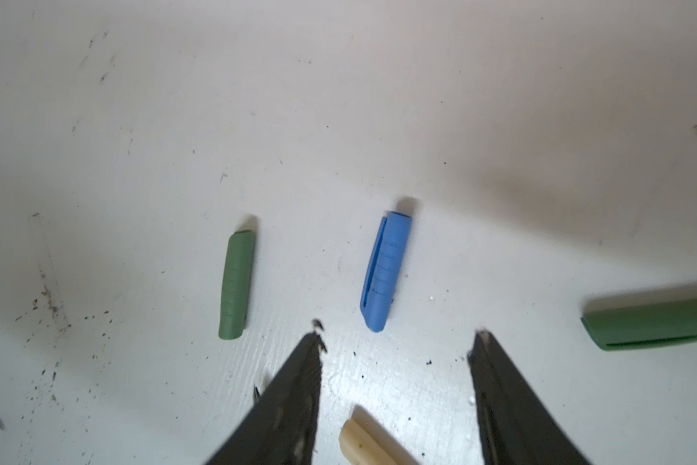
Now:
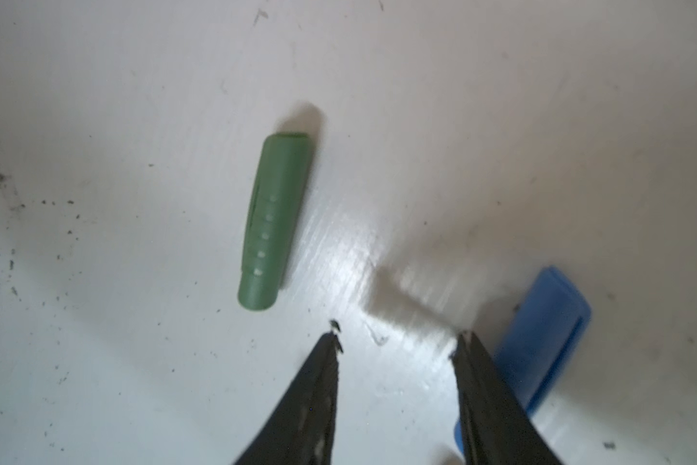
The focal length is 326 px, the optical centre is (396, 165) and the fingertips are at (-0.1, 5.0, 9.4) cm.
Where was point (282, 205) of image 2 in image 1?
[241, 270]
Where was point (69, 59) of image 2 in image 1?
[112, 220]
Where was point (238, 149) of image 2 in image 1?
[214, 248]
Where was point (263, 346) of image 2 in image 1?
[237, 372]
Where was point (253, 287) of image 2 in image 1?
[228, 324]
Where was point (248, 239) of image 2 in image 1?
[222, 296]
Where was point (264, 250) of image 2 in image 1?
[232, 298]
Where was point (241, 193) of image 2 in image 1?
[217, 274]
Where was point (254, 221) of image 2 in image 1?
[225, 284]
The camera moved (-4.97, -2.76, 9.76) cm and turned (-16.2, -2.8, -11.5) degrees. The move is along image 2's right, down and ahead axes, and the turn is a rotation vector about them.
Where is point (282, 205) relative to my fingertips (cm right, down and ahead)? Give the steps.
Match in image 1: (241, 270)
Lens distortion: small, but non-square pixels can throw off triangulation
Depth by eye: about 10.3 cm
Right of the camera = (x - centre x) * depth / focal length = (282 - 396) * 10.3 / 326 = -3.6 cm
Down from the camera = (y - centre y) * depth / focal length = (205 - 165) * 10.3 / 326 = 1.3 cm
Offset = (right, down, depth) - fingertips = (-3.6, 1.3, 10.3) - (-0.1, 5.0, 9.4) = (-3.5, -3.7, 0.9) cm
Between the fingers? no
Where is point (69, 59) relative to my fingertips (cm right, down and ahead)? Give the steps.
Match in image 1: (112, 220)
Lens distortion: small
Without the rotation = (112, 220) rotated by (16.2, 2.8, 11.5) degrees = (139, 72)
Parallax in x = 139 - 69 = 70 px
Pixels from centre = 139 - 396 = -257 px
Depth = (focal length * move right - pixels from centre * move ahead) / parallax = (326 * (-4.97) - (-257) * 9.76) / 70 = (-1620.22 - (-2508.32)) / 70 = 888.1 / 70 = 12.7 cm
Right of the camera: about -12.8 cm
Down from the camera: about -3.9 cm
Offset = (right, down, depth) - fingertips = (-12.8, -3.9, 12.7) - (-0.1, 5.0, 9.4) = (-12.7, -8.9, 3.3) cm
Between the fingers? no
